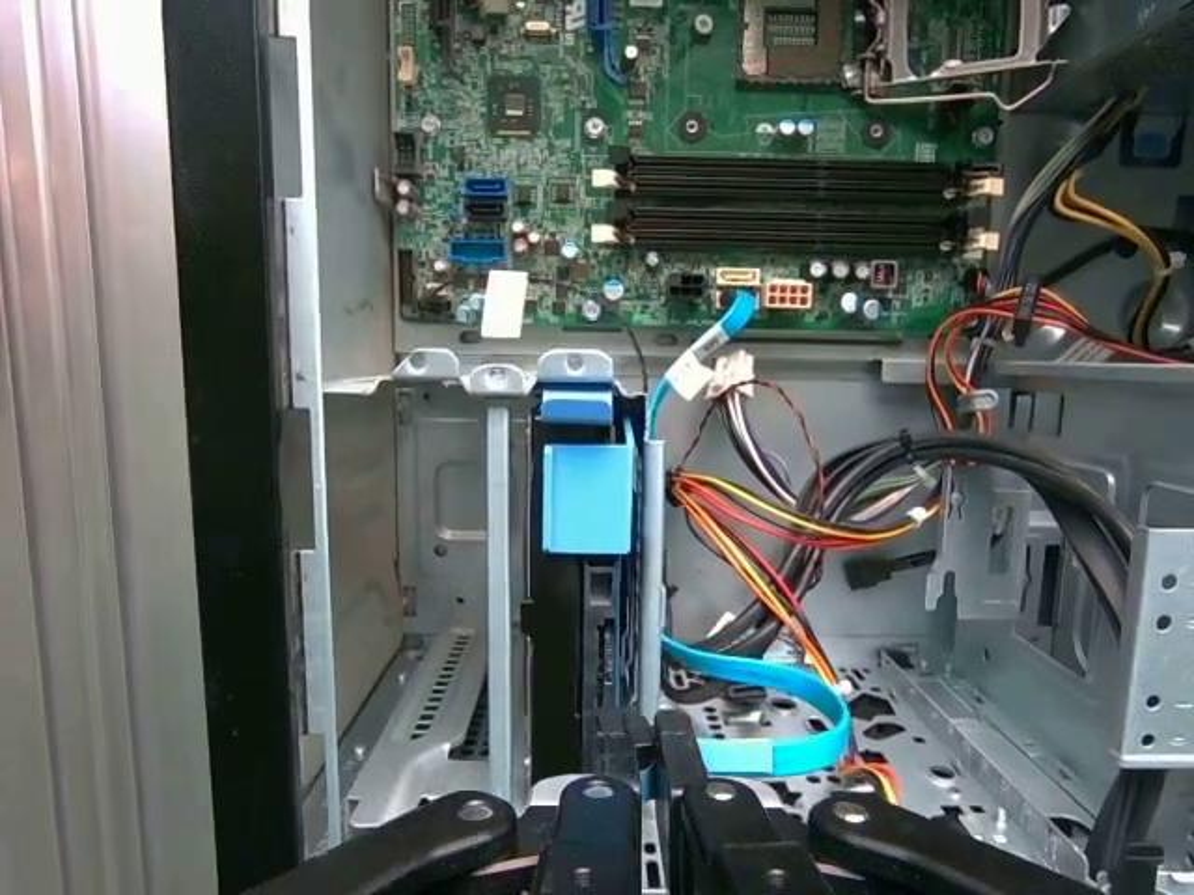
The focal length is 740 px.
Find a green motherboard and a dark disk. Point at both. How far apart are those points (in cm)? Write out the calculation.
Green motherboard: pixel (653, 157), depth ≈ 29.2 cm
Dark disk: pixel (691, 129), depth ≈ 29.6 cm
Gap across the image ≈ 2.0 cm
Depth gap = 29.6 - 29.2 = 0.4 cm
Distance = √(gap across the image² + depth gap²) = √(2.0² + 0.4²) = 2.0 cm
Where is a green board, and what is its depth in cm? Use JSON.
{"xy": [461, 75], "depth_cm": 29.1}
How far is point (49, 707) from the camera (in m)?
0.346
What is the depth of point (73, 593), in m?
0.339
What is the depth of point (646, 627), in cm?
18.8
